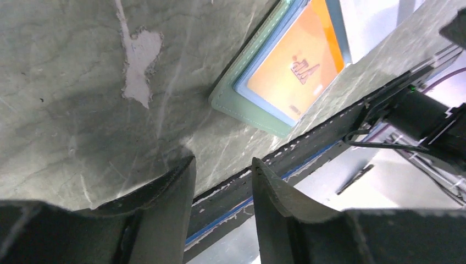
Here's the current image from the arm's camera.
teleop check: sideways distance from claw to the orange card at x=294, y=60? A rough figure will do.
4 centimeters to the right.
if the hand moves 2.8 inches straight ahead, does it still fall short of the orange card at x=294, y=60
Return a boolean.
False
